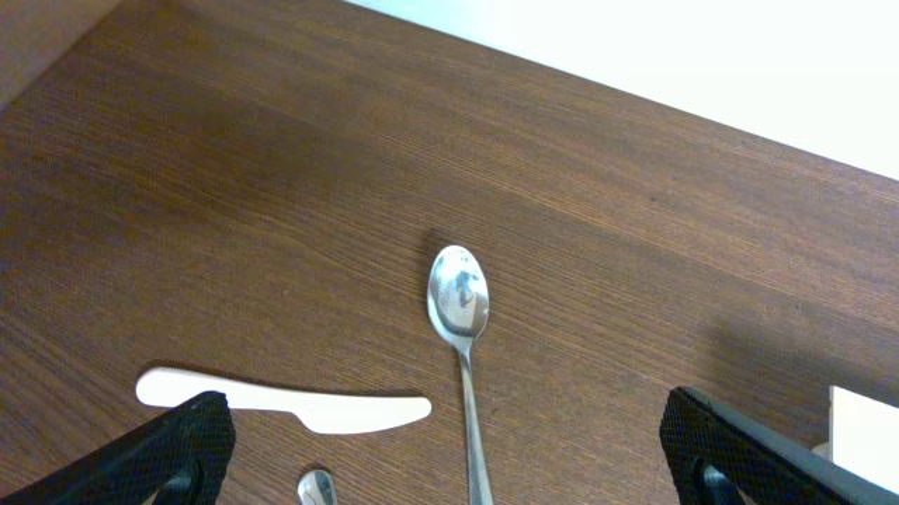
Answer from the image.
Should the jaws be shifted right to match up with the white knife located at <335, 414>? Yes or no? no
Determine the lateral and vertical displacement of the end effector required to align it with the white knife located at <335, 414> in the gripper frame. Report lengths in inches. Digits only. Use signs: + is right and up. (-2.8, -5.4)
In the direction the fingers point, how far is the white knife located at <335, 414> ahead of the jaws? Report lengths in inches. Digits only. 5.3
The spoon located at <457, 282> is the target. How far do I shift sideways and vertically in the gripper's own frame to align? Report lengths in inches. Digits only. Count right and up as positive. (0.2, -2.9)
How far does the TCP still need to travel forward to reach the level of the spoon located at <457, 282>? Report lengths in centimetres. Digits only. 18.7
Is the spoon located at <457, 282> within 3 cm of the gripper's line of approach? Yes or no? no
